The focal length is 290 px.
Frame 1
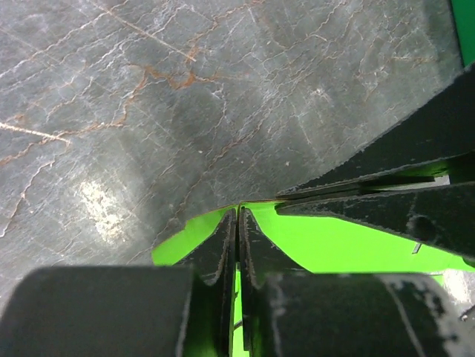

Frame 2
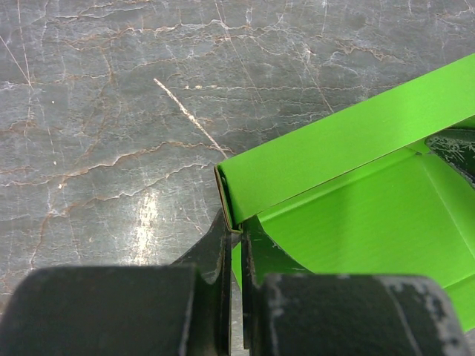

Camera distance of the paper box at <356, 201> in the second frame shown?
Around 18.5 centimeters.
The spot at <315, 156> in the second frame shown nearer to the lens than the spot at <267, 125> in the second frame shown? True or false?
True.
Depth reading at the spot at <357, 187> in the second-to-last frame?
Around 11.2 centimeters.
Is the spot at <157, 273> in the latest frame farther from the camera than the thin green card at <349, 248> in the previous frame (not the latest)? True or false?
False.
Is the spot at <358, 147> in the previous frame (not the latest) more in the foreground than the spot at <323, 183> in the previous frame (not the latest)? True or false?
False.
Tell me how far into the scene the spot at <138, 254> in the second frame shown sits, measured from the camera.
Around 17.6 centimeters.
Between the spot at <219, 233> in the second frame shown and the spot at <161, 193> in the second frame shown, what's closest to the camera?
The spot at <219, 233> in the second frame shown.
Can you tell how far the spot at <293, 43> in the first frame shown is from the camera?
Around 20.1 centimeters.
